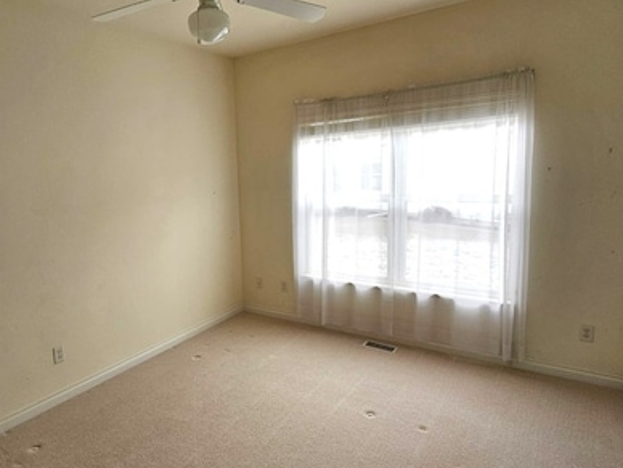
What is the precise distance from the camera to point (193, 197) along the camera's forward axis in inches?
143

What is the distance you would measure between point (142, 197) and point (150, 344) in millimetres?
1205

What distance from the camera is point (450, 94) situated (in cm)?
323

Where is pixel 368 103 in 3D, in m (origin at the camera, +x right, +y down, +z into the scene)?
(0.41, -1.03, 3.50)

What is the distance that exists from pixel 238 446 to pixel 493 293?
2.09 m

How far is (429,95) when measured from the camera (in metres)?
3.29

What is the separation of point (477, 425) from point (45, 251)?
2.78m

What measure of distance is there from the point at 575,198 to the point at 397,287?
130 centimetres

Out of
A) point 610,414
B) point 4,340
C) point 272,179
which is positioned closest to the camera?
point 4,340

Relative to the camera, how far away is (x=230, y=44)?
357 centimetres

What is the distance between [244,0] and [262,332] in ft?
9.13

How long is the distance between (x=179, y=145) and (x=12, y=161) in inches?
55.8

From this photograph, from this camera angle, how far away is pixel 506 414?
275cm

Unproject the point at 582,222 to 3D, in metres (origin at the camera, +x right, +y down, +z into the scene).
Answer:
(1.65, -0.07, 3.03)

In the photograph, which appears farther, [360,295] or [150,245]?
[360,295]

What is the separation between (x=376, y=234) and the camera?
3.63 meters

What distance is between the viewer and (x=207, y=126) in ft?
12.3

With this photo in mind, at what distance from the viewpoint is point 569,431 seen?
8.53ft

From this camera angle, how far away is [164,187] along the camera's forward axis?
3325mm

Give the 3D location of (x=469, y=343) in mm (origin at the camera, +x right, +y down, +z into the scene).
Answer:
(1138, 822, 3454)

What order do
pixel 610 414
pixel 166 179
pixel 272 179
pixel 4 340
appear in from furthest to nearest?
pixel 272 179 > pixel 166 179 > pixel 610 414 > pixel 4 340

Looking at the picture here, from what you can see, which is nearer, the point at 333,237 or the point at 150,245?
the point at 150,245
